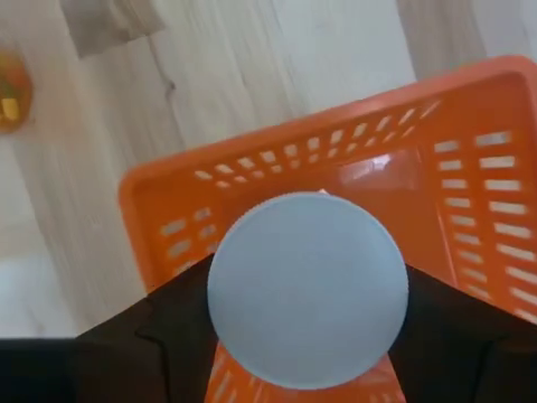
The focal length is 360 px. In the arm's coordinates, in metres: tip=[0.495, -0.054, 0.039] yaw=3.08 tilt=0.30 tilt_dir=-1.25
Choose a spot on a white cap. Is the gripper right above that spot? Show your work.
White cap: pixel (308, 288)
Spot straight below the gripper: (298, 265)
Gap right in the image ≈ 0.003 m
Gap up in the image ≈ 0.002 m
Image right, in the arm's axes = (cos(yaw), sin(yaw)) = (cos(3.08), sin(3.08)) = (-0.998, 0.062)
Image up, in the arm's axes = (-sin(yaw), cos(yaw)) = (-0.062, -0.998)
Move = gap right × image right + gap up × image up = 0.003 × (-0.998, 0.062) + 0.002 × (-0.062, -0.998) = (-0.003, -0.002) m
Goal = tip + move = (0.495, -0.054) + (-0.003, -0.002) = (0.492, -0.056) m
Distance to move = √((-0.003)² + (-0.002)²) = 0.004 m
Lined up (within 0.02 m)? 0.004 < 0.02, so yes
